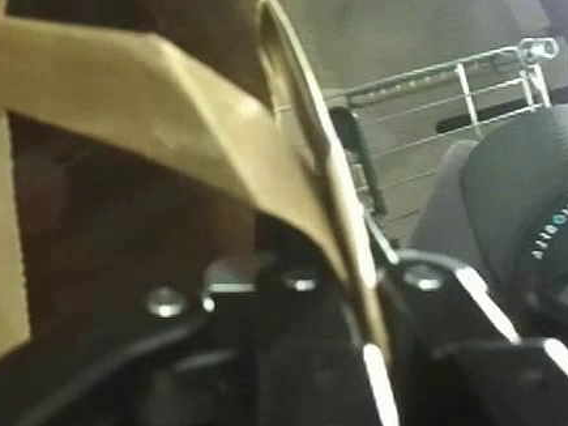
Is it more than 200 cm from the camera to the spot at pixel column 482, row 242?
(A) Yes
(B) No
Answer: (B) No
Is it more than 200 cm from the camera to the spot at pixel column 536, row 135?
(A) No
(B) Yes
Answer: (A) No
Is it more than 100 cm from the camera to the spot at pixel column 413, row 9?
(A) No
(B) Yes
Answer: (B) Yes
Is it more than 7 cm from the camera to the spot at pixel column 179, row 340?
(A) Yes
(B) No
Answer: (A) Yes
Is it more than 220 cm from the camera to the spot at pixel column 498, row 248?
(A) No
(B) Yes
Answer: (A) No
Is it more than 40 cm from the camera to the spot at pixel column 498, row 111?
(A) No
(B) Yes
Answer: (B) Yes
